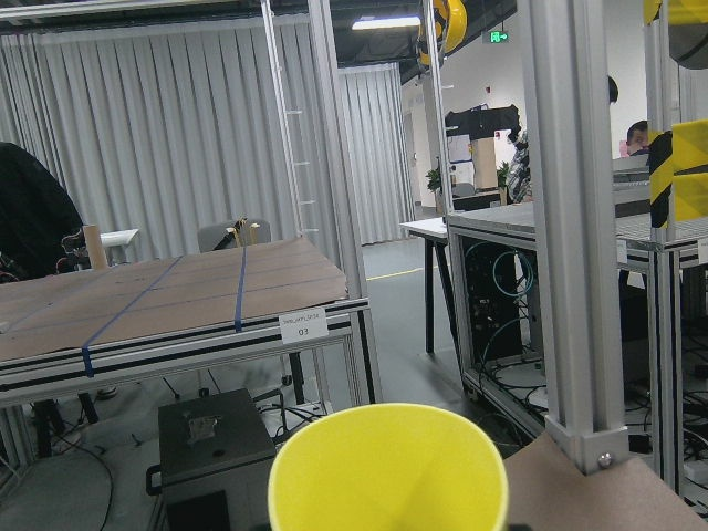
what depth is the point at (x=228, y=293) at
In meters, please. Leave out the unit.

1.123

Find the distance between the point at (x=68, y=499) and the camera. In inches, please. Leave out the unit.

69.6

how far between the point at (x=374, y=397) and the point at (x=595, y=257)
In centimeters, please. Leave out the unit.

71.4

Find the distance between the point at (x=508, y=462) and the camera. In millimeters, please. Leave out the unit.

298

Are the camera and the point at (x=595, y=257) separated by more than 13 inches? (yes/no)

No

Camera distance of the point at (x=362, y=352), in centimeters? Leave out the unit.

92.1

